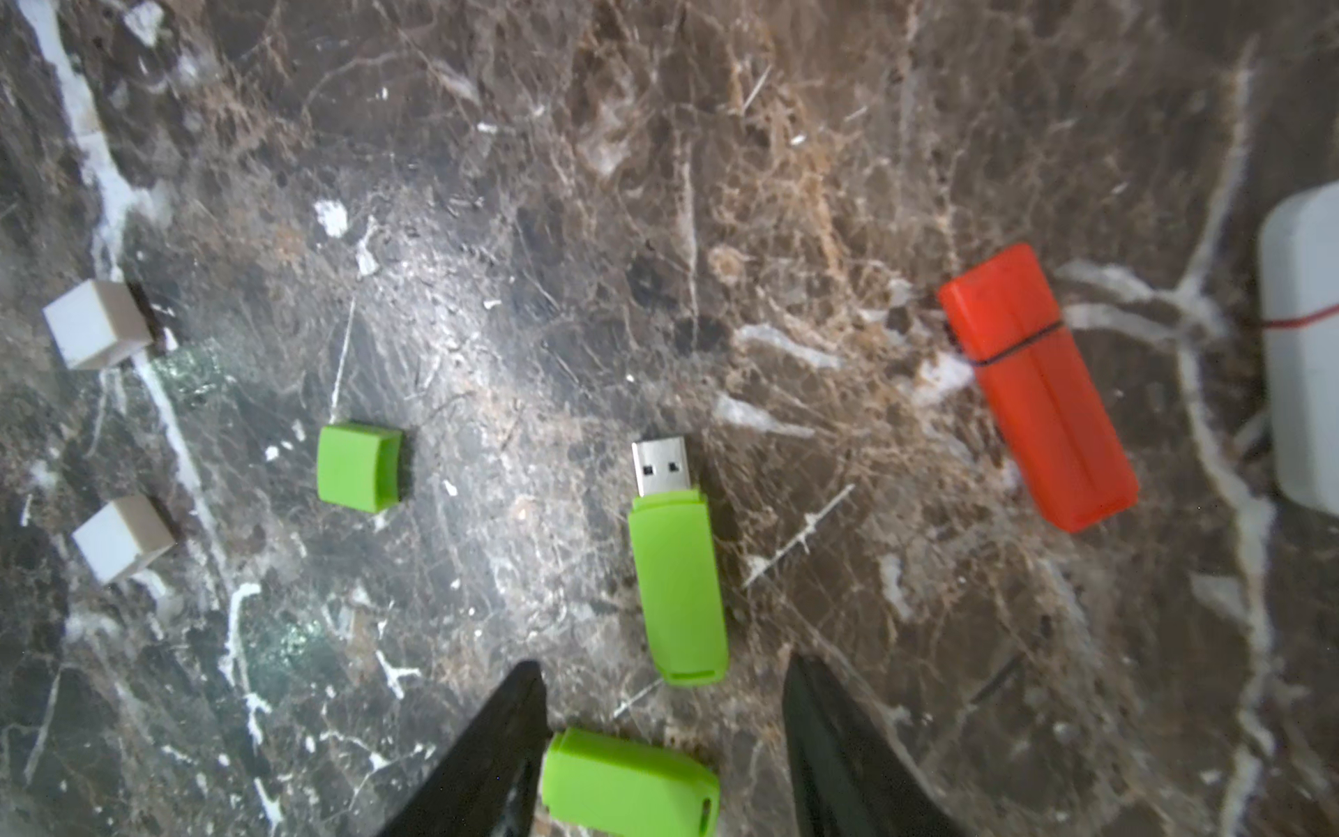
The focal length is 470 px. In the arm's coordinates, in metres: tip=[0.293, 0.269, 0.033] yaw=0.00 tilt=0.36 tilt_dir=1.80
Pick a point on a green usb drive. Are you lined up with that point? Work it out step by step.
Green usb drive: at (667, 518)
Where the gripper would land: (676, 642)
Gap right in the picture ≈ -0.002 m
Gap up in the picture ≈ 0.028 m
Picture right, in the arm's axes = (cos(yaw), sin(yaw)) = (cos(0.00), sin(0.00)) = (1.000, 0.000)
Picture up, in the arm's axes = (-sin(yaw), cos(yaw)) = (0.000, 1.000)
Move = gap right · picture right + gap up · picture up = -0.002 · (1.000, 0.000) + 0.028 · (0.000, 1.000) = (-0.002, 0.028) m
Goal = tip + move = (0.293, 0.269) + (-0.002, 0.028) = (0.291, 0.297) m
Length of the move = √((-0.002)² + 0.028²) = 0.028 m
Lined up (within 0.02 m)? 0.028 ≥ 0.02, so no
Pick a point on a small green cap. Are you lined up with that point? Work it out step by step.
Small green cap: at (356, 451)
Where the gripper would land: (676, 642)
Gap right in the picture ≈ -0.078 m
Gap up in the picture ≈ 0.041 m
Picture right, in the arm's axes = (cos(yaw), sin(yaw)) = (cos(0.00), sin(0.00)) = (1.000, 0.000)
Picture up, in the arm's axes = (-sin(yaw), cos(yaw)) = (0.000, 1.000)
Move = gap right · picture right + gap up · picture up = -0.078 · (1.000, 0.000) + 0.041 · (0.000, 1.000) = (-0.078, 0.041) m
Goal = tip + move = (0.293, 0.269) + (-0.078, 0.041) = (0.215, 0.310) m
Length of the move = √((-0.078)² + 0.041²) = 0.088 m
Lined up (within 0.02 m)? 0.088 ≥ 0.02, so no
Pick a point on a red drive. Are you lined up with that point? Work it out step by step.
Red drive: at (1001, 309)
Where the gripper would land: (676, 642)
Gap right in the picture ≈ 0.064 m
Gap up in the picture ≈ 0.071 m
Picture right, in the arm's axes = (cos(yaw), sin(yaw)) = (cos(0.00), sin(0.00)) = (1.000, 0.000)
Picture up, in the arm's axes = (-sin(yaw), cos(yaw)) = (0.000, 1.000)
Move = gap right · picture right + gap up · picture up = 0.064 · (1.000, 0.000) + 0.071 · (0.000, 1.000) = (0.064, 0.071) m
Goal = tip + move = (0.293, 0.269) + (0.064, 0.071) = (0.357, 0.340) m
Length of the move = √(0.064² + 0.071²) = 0.096 m
Lined up (within 0.02 m)? 0.096 ≥ 0.02, so no
